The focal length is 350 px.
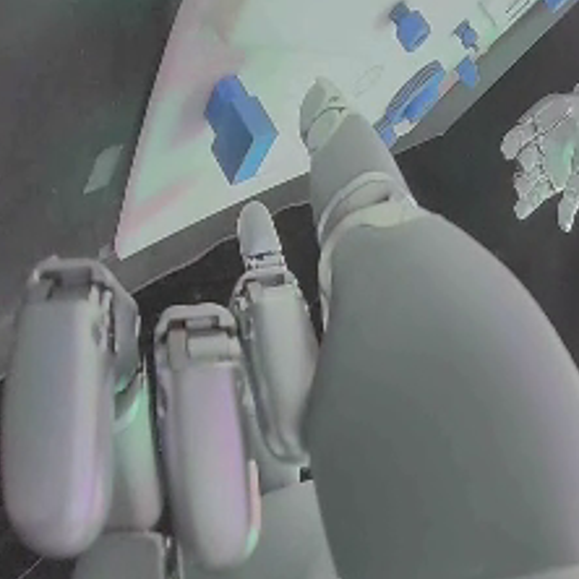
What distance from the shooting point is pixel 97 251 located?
5.99 inches

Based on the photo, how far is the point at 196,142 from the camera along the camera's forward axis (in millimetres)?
142

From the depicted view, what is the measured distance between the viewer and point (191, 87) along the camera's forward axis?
0.353 feet

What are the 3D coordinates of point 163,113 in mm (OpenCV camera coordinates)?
(-42, -45, 107)

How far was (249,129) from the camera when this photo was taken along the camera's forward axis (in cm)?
10.8

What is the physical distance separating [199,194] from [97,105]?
0.100 meters

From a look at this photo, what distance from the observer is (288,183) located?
296mm

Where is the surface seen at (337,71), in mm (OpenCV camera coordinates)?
(24, -95, 177)

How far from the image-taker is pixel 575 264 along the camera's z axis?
87.3 centimetres

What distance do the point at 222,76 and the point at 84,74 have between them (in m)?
0.051

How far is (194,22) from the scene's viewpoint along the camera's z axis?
3.24 inches

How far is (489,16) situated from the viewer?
231 mm

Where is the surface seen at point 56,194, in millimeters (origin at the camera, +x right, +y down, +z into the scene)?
(-77, -23, 101)

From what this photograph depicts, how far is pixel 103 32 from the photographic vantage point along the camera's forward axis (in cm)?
7.0

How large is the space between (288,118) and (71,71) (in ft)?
0.426
